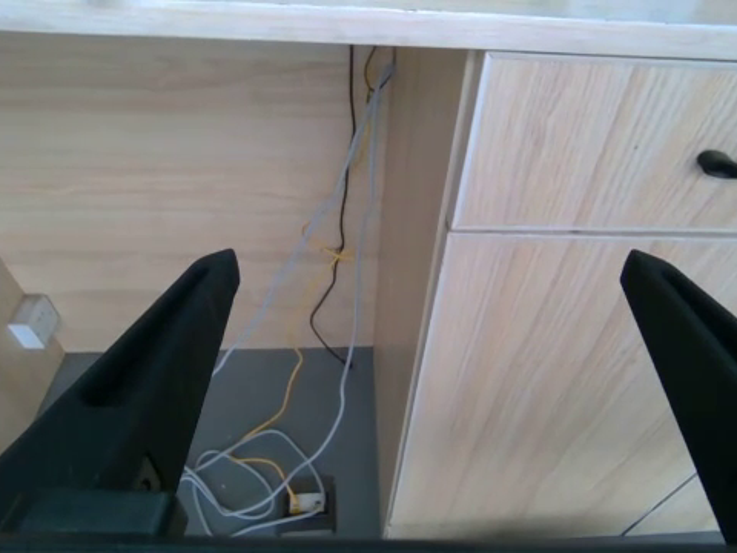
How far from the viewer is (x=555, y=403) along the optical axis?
565 millimetres

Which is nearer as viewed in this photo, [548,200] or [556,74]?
[556,74]

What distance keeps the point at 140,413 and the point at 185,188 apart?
0.855 metres

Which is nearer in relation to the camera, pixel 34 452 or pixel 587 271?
pixel 34 452

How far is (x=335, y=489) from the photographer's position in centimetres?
101.8

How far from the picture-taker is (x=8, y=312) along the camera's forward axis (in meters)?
0.982

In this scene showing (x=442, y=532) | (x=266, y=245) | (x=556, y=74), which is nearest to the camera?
(x=556, y=74)

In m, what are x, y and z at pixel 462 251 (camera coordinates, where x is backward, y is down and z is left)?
(-0.393, -0.018, -0.074)

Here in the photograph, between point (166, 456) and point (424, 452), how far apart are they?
1.871 ft

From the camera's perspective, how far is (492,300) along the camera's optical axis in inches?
17.36

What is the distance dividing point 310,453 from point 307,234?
1.506 feet

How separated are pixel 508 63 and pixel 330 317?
0.886 meters

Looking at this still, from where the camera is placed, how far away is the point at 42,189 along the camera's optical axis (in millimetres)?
876

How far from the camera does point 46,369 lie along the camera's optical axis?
109.4 cm

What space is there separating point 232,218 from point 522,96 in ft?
2.329

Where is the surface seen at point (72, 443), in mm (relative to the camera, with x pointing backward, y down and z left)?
(-75, 24, 43)

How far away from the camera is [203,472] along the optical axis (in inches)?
40.81

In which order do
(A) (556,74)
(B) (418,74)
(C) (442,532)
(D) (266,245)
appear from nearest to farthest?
(A) (556,74), (B) (418,74), (C) (442,532), (D) (266,245)

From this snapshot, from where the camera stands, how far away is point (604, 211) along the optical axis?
366 mm

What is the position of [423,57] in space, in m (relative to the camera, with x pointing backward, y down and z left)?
(-0.439, -0.187, -0.047)

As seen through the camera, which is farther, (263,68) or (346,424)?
(346,424)

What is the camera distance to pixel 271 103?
763mm

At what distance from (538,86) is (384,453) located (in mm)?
670
